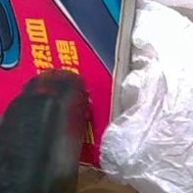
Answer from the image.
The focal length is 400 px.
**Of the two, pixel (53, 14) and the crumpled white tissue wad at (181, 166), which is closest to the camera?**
crumpled white tissue wad at (181, 166)

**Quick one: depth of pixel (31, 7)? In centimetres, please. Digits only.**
11.4

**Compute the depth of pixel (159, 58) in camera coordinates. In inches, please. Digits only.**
4.1

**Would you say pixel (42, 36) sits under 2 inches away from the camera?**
Nope

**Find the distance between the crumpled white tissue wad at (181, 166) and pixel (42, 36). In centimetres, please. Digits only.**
5.4

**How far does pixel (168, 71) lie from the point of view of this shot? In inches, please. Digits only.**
4.0

